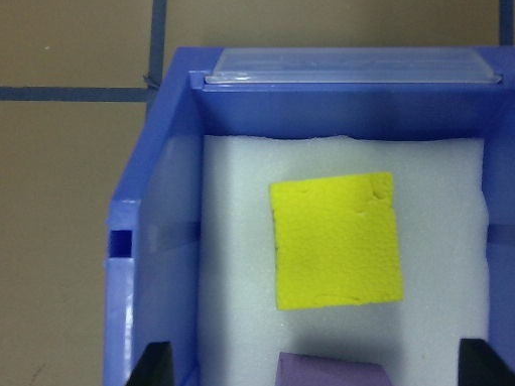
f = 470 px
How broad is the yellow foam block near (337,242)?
around 2.2 in
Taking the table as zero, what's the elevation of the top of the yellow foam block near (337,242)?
around 3.8 in
